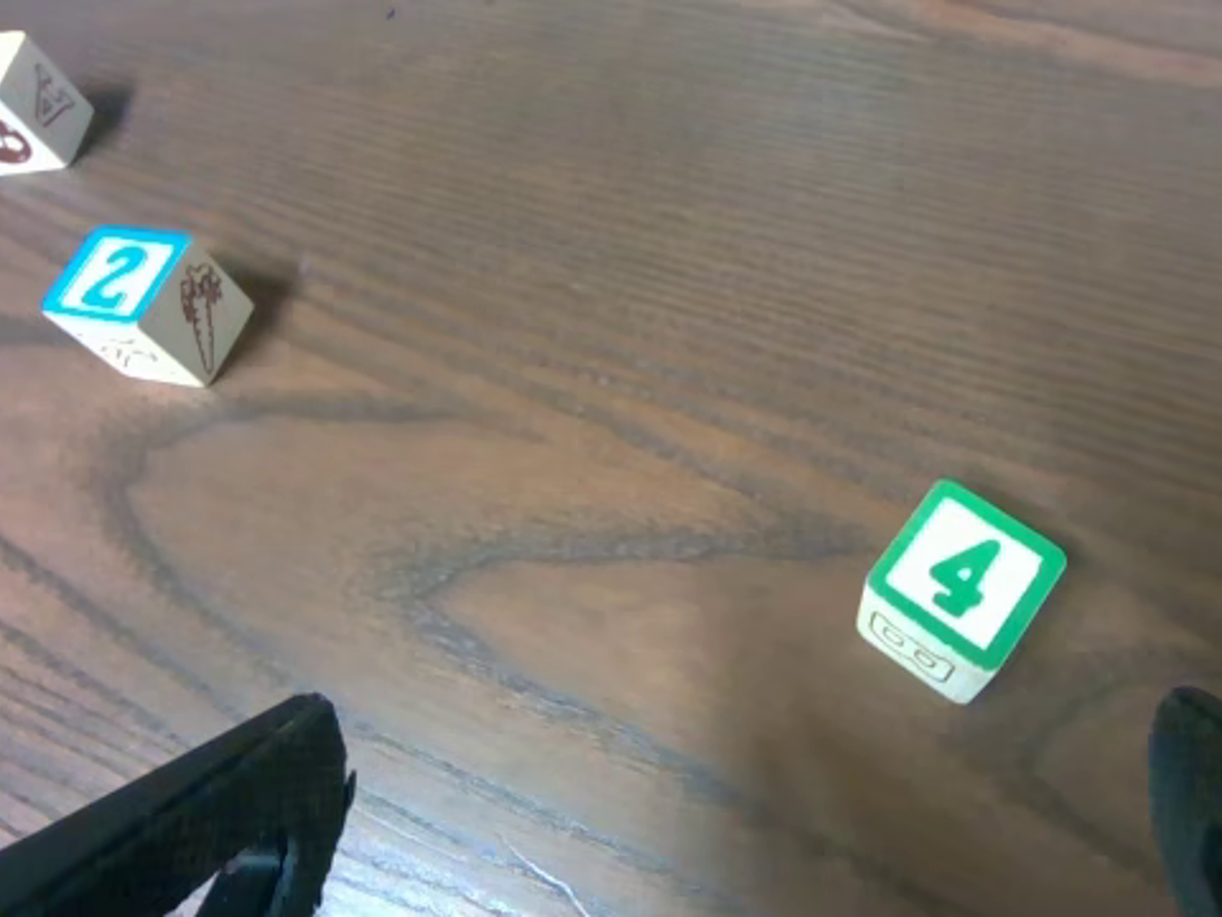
Which is the far one, the cube at pixel (x=8, y=110) or the block at pixel (x=963, y=574)? Answer: cube
How wide do my fingers need to spread to hold the block at pixel (x=963, y=574), in millimetres? A rough figure will do. Leave out the unit. Answer: 30
Based on this photo, what's the distance between the block at pixel (x=963, y=574) and the cube at pixel (x=8, y=110), in millimetres? A rough figure will do. Leave out the unit. Answer: 316
